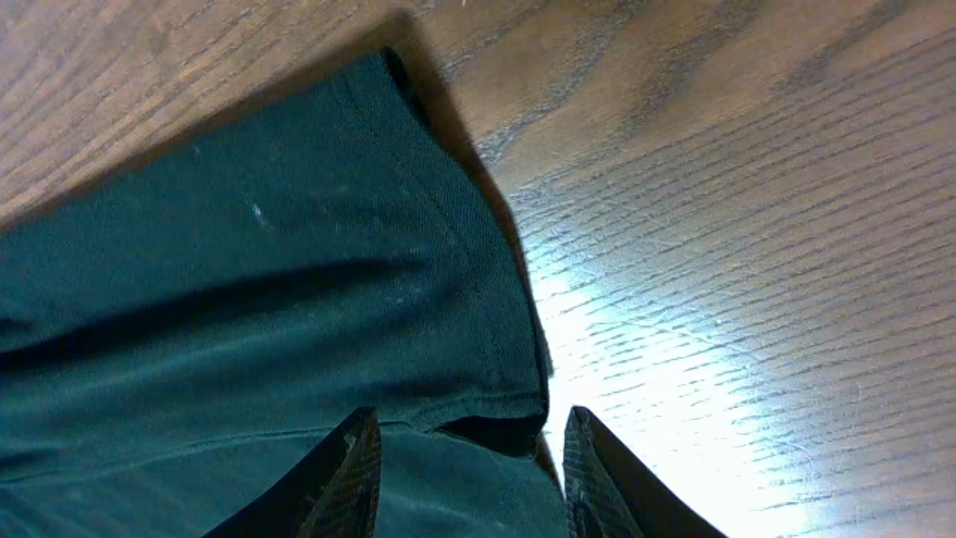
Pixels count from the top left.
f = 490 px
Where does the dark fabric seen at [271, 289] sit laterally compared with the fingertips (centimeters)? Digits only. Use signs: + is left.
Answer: +8.1
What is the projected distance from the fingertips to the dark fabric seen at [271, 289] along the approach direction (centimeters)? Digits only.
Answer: 9.8
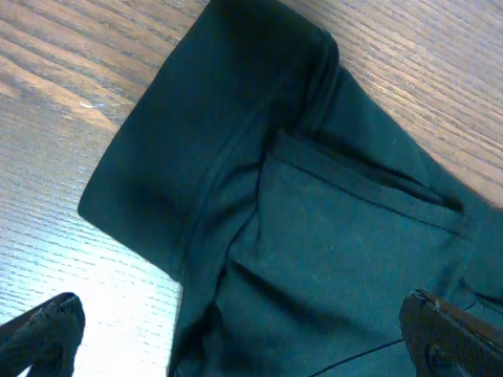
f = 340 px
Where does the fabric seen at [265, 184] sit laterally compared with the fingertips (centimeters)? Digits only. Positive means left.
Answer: -1.5
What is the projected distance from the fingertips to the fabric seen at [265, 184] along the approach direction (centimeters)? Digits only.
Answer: 13.3
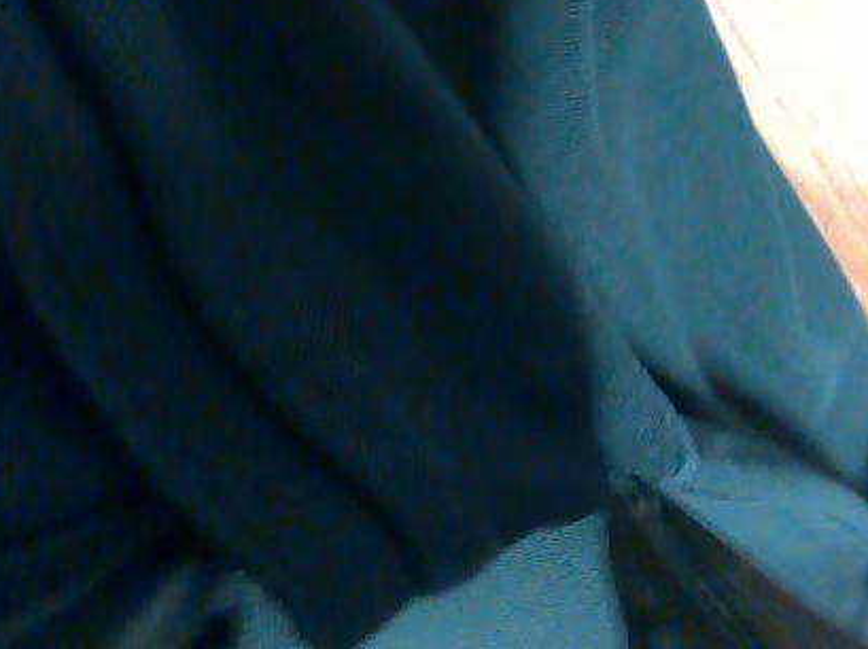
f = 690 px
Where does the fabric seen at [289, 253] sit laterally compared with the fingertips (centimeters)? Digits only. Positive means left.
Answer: +2.1
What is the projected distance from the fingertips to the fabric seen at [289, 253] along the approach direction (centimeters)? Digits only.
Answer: 2.3
